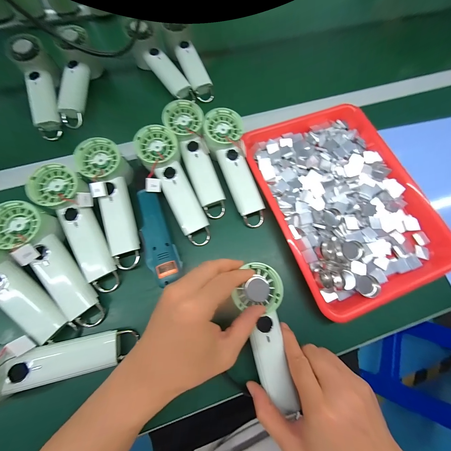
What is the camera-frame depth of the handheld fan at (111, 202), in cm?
29.5
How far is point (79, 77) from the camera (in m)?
0.35
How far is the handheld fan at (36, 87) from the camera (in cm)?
37.2
